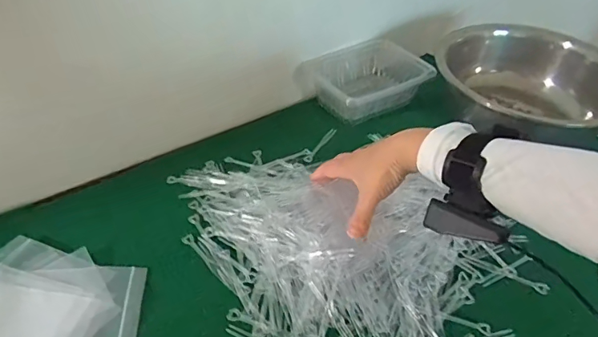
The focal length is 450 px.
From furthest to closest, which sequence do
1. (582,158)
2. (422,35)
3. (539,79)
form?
(422,35) > (539,79) > (582,158)

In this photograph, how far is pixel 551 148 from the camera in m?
0.361

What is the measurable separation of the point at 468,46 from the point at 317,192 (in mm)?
356

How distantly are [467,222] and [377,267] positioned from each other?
0.103 m

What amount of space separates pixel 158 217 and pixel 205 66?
530 mm

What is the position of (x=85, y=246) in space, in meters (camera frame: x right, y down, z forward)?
(-0.223, 0.082, 0.473)

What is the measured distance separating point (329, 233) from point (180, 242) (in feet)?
0.530

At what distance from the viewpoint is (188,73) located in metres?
0.963

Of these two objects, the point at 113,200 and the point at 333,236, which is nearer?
the point at 333,236

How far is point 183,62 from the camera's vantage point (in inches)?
38.02

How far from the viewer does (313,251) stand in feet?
1.520

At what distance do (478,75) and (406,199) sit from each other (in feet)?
1.032

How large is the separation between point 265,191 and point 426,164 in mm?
198

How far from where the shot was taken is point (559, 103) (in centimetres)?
69.3

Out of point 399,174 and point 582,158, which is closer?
point 582,158

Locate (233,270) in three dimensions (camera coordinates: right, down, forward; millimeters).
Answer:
(-67, 105, 467)

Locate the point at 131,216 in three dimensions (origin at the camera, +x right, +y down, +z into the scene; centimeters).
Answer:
(-19.3, 5.5, 52.0)

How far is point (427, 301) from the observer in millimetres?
443

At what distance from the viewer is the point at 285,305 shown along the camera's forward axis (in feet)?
1.433

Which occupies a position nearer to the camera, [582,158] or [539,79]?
[582,158]

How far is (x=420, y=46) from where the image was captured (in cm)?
80.2

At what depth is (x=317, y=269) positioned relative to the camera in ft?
1.482

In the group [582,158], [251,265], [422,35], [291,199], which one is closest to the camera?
[582,158]
